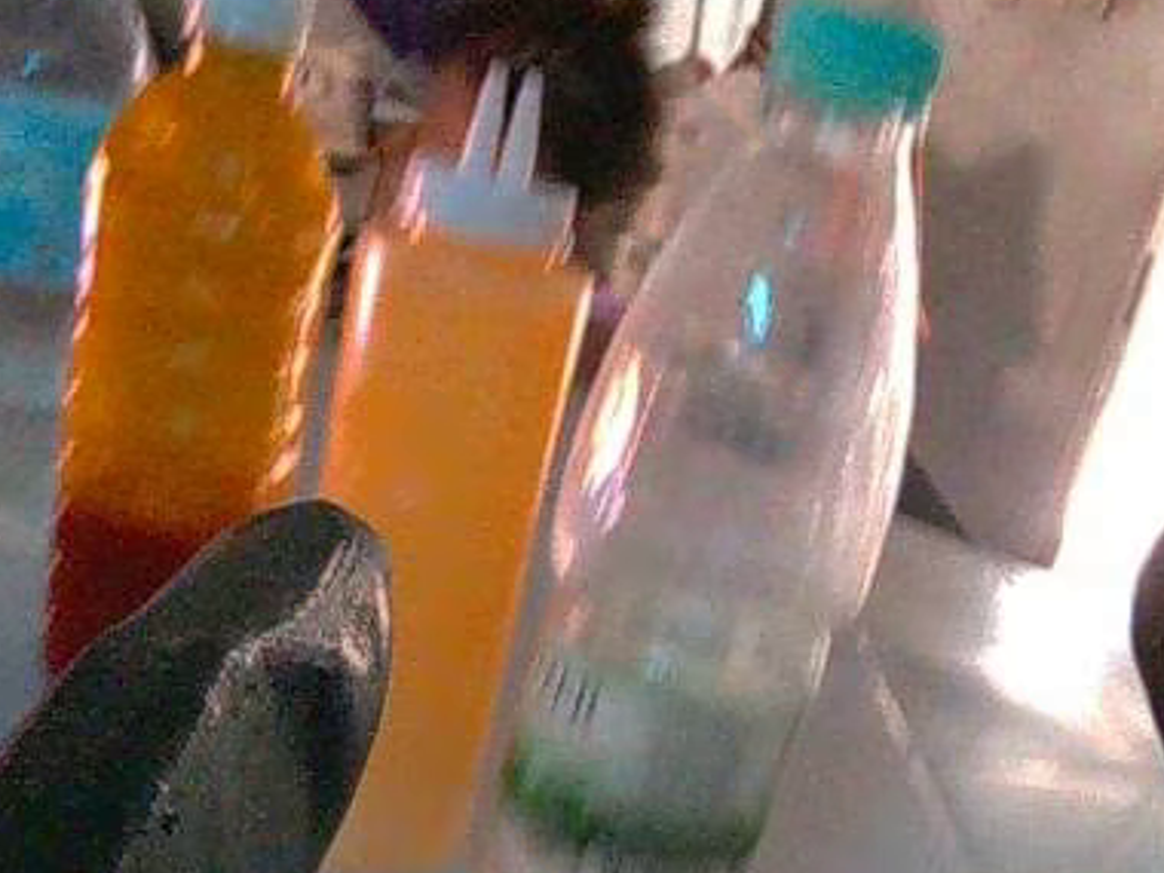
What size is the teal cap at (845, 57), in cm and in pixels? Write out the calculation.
Actual span ≈ 2.9 cm
Edges: (777, 41), (935, 79)
Span in pixels = √((935 - 777)² + (79 - 41)²) = 163 px
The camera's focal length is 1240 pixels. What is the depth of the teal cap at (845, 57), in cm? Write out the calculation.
Depth = focal length × actual span / span in pixels = 1240 × 2.9 / 163 = 22.1 cm
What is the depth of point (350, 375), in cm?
25.6
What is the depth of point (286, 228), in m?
0.290
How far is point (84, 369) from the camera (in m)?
0.296
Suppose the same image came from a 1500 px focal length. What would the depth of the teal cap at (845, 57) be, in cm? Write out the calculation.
Depth = focal length × actual span / span in pixels = 1500 × 2.9 / 163 = 26.7 cm
